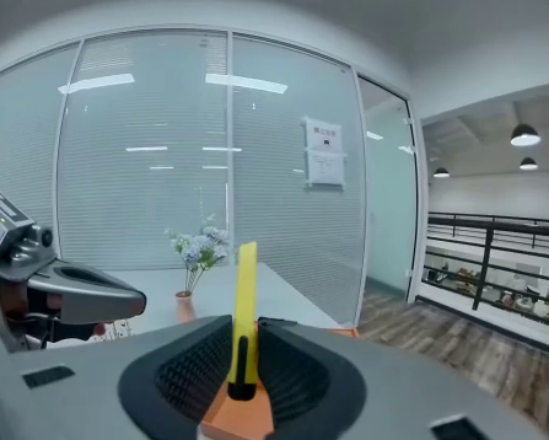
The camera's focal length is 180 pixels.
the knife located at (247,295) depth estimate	4.7 inches
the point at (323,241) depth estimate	53.2 inches
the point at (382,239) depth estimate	70.2 inches
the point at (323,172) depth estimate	51.6 inches
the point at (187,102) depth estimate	36.7 inches
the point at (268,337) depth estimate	3.7 inches
